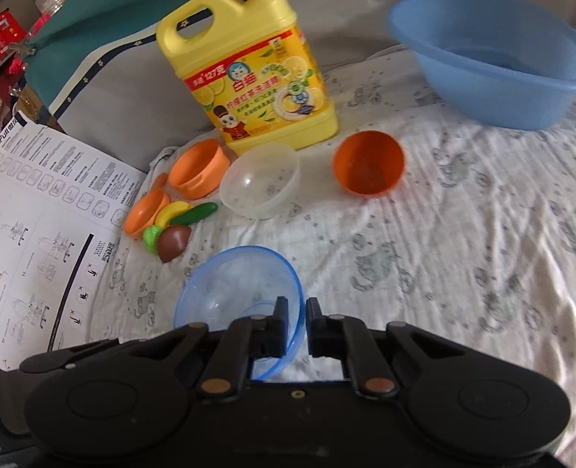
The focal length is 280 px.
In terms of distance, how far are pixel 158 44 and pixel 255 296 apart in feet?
0.973

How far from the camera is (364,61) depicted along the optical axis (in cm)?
34.1

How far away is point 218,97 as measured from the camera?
28.9cm

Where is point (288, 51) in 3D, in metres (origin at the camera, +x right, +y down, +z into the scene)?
(-0.001, -0.187, 0.241)

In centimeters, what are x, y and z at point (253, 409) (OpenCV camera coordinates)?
(-0.7, 3.6, 4.9)

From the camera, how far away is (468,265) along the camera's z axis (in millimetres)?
182

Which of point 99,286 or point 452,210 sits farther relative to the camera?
point 99,286

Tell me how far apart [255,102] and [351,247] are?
193 mm

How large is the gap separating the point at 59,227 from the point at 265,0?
0.536 meters

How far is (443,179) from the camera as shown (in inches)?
9.06

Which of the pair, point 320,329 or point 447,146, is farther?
point 447,146

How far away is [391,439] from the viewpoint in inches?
1.51

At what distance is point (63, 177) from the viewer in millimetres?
469

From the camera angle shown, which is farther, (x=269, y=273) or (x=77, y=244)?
(x=77, y=244)

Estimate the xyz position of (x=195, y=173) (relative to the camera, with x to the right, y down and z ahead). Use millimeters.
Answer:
(-146, -95, 416)

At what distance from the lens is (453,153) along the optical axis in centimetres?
23.9

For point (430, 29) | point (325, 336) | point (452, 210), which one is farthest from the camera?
point (430, 29)

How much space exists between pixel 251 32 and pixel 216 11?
4.8 cm

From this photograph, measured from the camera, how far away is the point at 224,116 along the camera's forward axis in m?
0.313

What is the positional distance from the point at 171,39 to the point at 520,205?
39.7 centimetres

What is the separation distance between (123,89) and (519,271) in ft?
2.172

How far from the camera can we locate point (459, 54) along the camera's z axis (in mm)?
295

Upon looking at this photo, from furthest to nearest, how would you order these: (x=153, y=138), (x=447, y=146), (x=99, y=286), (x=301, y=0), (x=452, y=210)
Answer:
(x=153, y=138) → (x=99, y=286) → (x=301, y=0) → (x=447, y=146) → (x=452, y=210)
